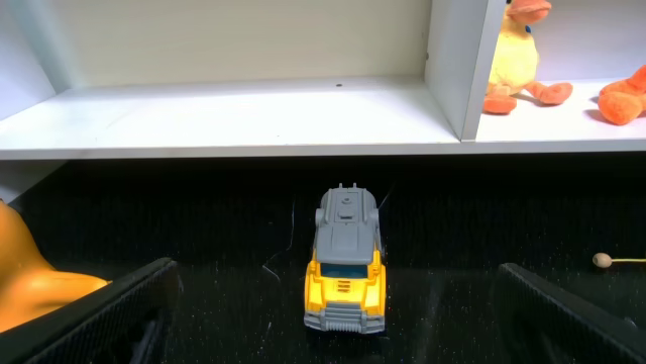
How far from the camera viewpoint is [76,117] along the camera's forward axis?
40.0 cm

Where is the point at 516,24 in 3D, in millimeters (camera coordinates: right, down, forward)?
(203, -160, 329)

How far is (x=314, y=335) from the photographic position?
24.6 cm

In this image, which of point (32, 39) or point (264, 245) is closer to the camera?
point (264, 245)

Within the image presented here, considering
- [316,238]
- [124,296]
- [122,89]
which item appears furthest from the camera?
[122,89]

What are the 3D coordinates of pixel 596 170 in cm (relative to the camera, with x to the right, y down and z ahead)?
(35.6, -1.6, 41.2)

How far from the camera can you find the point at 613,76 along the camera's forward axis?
405 mm

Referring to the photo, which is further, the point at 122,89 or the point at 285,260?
the point at 122,89

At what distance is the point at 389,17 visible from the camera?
1.361 ft

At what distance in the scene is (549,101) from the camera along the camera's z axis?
1.104 feet

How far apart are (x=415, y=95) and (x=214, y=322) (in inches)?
12.37

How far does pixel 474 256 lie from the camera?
0.995 feet

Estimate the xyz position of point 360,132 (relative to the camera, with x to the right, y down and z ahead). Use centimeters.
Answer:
(4.3, -4.7, 31.0)

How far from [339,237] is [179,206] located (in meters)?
0.242

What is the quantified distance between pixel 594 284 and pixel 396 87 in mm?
279

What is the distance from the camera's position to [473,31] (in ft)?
0.841

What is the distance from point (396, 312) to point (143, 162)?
0.419 m

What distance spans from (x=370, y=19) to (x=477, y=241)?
297 millimetres

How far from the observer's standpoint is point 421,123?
0.318m

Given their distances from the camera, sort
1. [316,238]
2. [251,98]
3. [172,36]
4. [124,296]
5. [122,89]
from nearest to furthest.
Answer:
[124,296]
[316,238]
[251,98]
[172,36]
[122,89]

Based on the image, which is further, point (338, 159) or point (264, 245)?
point (338, 159)

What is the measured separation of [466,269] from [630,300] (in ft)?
0.391

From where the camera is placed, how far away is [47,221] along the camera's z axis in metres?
0.382
